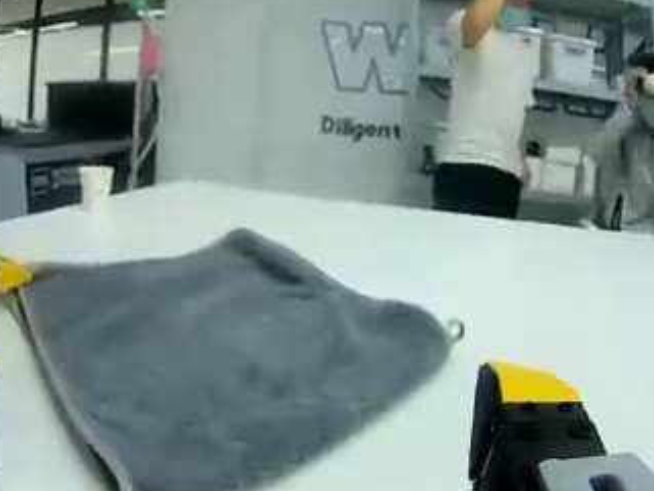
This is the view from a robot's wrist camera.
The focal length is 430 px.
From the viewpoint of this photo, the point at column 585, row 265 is 734 mm away.
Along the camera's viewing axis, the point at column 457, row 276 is 652 mm out.
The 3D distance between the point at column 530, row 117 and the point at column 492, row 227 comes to 1997 mm.
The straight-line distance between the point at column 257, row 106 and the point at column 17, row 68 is 3111 mm.
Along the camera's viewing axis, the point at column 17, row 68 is 3478 mm out.
